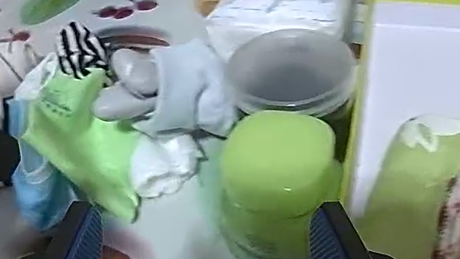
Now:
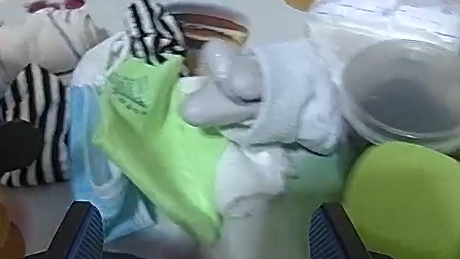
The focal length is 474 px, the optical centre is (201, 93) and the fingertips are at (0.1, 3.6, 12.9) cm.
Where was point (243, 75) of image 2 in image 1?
[141, 74]
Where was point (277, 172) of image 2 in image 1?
[184, 154]
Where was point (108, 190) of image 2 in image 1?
[35, 177]
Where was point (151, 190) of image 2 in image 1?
[80, 181]
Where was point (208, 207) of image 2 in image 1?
[128, 191]
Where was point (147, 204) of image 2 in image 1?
[76, 192]
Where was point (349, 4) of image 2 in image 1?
[239, 6]
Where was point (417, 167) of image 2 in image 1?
[284, 130]
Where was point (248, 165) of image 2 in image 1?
[159, 151]
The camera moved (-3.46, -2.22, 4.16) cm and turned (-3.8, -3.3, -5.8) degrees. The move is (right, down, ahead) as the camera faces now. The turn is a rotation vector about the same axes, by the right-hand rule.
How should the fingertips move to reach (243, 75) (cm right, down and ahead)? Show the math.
Same point in image 1: (141, 74)
Lens distortion: small
Corrected for the turn = (141, 74) rotated by (3.8, 3.3, 5.8) degrees = (172, 38)
Disparity in x = 172 - 243 = -71 px
Pixels from centre = 172 - 201 = -29 px
Depth = (focal length * move right - pixels from centre * move ahead) / disparity = (474 * (-3.46) - (-29) * 4.16) / (-71) = (-1640.04 - (-120.64)) / (-71) = -1519.4 / (-71) = 21.4 cm
Right of the camera = (x - centre x) * depth / focal length = (243 - 201) * 21.4 / 474 = 1.9 cm
Down from the camera = (y - centre y) * depth / focal length = (75 - 93) * 21.4 / 474 = -0.8 cm
Offset = (right, down, depth) - fingertips = (1.9, -0.8, 21.4) - (0.1, 3.6, 12.9) = (1.8, -4.4, 8.5) cm
Between the fingers? no
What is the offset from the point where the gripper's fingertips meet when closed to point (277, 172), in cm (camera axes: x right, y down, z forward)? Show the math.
Same point in image 1: (184, 154)
Lens distortion: small
Corrected for the turn = (184, 154) rotated by (3.8, 3.3, 5.8) degrees = (207, 122)
Disparity in x = 207 - 277 = -70 px
Pixels from centre = 207 - 201 = 6 px
Depth = (focal length * move right - pixels from centre * move ahead) / disparity = (474 * (-3.46) - 6 * 4.16) / (-70) = (-1640.04 - 24.96) / (-70) = -1665 / (-70) = 23.8 cm
Right of the camera = (x - centre x) * depth / focal length = (277 - 201) * 23.8 / 474 = 3.8 cm
Down from the camera = (y - centre y) * depth / focal length = (172 - 93) * 23.8 / 474 = 4.0 cm
Offset = (right, down, depth) - fingertips = (3.8, 4.0, 23.8) - (0.1, 3.6, 12.9) = (3.7, 0.4, 10.9) cm
Between the fingers? no
